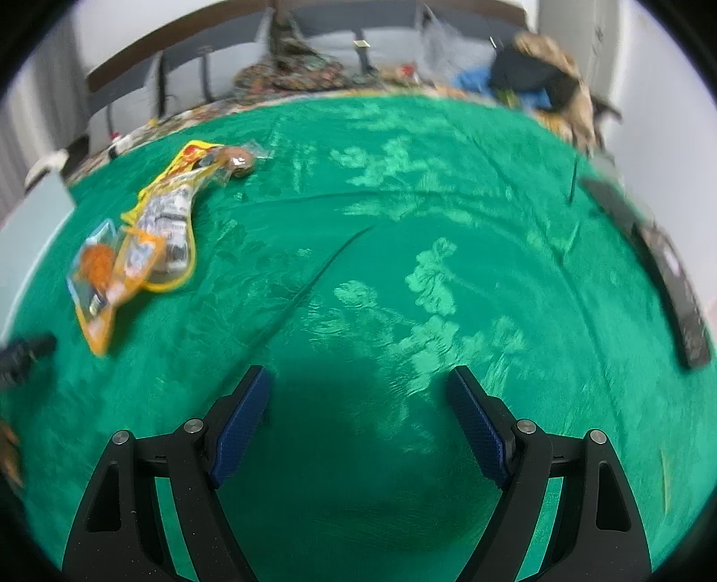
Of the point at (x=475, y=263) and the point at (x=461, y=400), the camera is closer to the point at (x=461, y=400).
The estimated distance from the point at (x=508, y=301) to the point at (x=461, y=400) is 70 mm.
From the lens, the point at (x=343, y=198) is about 196 mm away.
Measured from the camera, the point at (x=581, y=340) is 118 mm away.
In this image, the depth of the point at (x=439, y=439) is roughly 100 mm.
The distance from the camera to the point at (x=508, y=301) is 136 mm.
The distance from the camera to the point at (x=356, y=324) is 134 mm.
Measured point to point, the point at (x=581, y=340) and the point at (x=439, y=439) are 103 mm apart.
